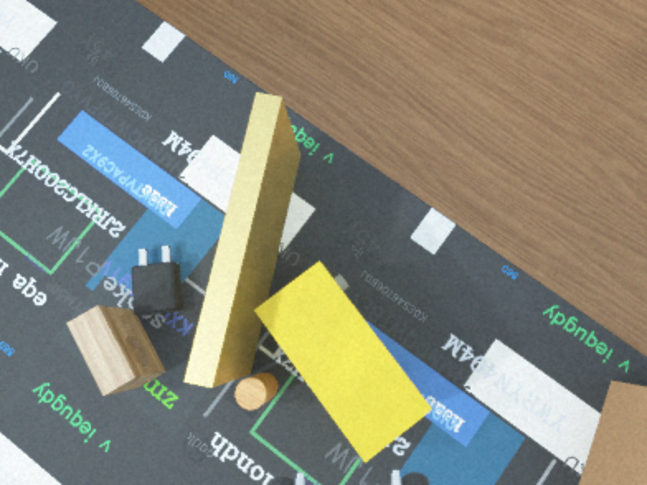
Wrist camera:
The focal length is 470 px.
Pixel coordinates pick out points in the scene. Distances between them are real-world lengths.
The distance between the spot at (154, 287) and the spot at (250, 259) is 13.0 centimeters.
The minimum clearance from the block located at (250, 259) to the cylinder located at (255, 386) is 0.5 centimeters.
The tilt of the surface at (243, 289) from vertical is 1 degree.
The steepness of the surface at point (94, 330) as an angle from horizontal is 0 degrees.
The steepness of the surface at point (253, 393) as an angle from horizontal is 0 degrees.
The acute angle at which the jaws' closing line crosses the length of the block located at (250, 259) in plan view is 77 degrees.
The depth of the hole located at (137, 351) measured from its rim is 0.7 centimeters.
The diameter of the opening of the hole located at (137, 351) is 3.1 centimeters.
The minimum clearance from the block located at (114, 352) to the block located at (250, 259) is 5.9 centimeters.
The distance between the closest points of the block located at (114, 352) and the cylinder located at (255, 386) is 8.1 centimeters.
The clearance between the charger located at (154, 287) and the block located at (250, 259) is 5.5 centimeters.
